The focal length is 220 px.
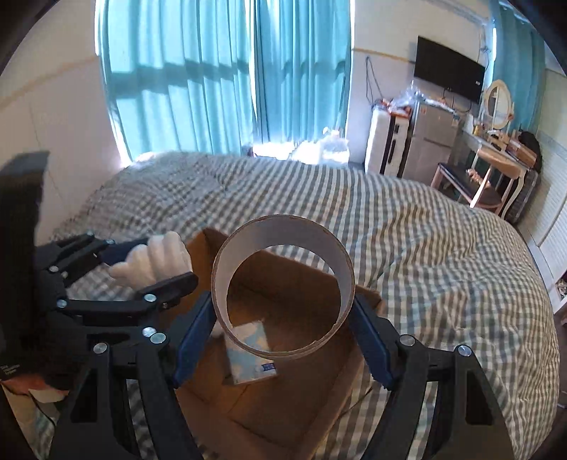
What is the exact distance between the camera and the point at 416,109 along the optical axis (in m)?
1.247

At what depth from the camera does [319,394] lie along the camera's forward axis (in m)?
0.208

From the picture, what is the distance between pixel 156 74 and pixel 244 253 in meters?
1.244

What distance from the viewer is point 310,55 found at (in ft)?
4.921

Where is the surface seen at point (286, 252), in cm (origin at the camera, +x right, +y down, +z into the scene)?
(0.6, 2.4, 35.7)

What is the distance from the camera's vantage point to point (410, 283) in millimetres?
288

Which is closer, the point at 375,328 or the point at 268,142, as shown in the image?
the point at 375,328

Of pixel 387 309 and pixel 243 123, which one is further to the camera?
pixel 243 123

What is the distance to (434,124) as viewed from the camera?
1246 mm

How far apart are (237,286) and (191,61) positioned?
1.401 meters

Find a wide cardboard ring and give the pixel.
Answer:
(283, 287)

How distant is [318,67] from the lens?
5.199 feet

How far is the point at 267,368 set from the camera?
21.7 cm

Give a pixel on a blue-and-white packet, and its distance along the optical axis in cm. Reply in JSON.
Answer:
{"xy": [250, 368], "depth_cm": 21.7}

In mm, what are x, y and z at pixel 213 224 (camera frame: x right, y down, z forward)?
(-130, -26, 398)

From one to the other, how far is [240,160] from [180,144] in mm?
825

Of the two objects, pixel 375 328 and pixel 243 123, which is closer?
pixel 375 328

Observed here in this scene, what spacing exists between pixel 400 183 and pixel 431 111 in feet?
4.667

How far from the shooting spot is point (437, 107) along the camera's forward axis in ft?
3.770
